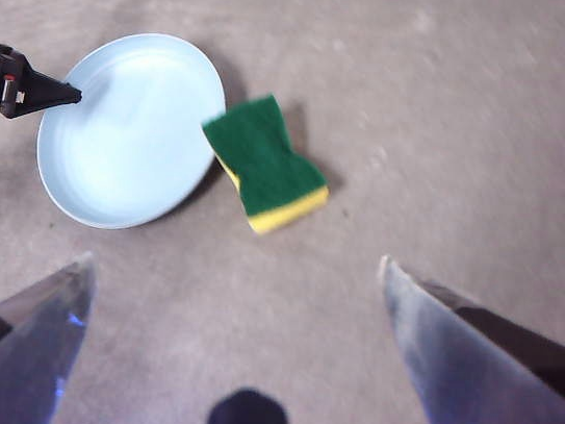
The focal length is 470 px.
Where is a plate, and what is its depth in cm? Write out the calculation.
Pixel: (124, 153)
Edges: (77, 220), (186, 42)
Apparent size = √((186 − 77)² + (220 − 42)²) = 209 px
Physical size ≈ 20.6 cm
Distance from the camera = focal length × physical size / apparent size = 470 × 20.6 / 209 = 46.3 cm
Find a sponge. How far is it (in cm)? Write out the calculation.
Pixel: (279, 184)
Edges: (239, 105), (295, 218)
Apparent size = √((295 − 239)² + (218 − 105)²) = 126 px
Physical size ≈ 10.2 cm
Distance from the camera = focal length × physical size / apparent size = 470 × 10.2 / 126 = 38.0 cm
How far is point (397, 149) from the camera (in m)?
0.37
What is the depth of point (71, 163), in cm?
48.4
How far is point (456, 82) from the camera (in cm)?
37.6
